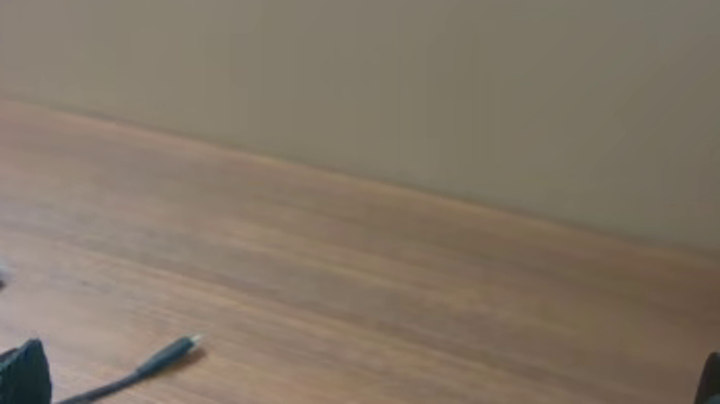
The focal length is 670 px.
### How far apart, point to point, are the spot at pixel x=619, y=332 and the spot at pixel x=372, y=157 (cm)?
28.9

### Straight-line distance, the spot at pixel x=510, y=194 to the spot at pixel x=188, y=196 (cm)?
29.7

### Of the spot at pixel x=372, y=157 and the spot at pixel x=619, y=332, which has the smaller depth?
spot at pixel x=619, y=332

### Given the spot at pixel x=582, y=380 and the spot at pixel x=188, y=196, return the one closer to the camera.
spot at pixel x=582, y=380

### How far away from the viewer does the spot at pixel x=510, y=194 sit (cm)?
63.6

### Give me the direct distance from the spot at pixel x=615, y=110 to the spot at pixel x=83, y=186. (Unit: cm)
47.2

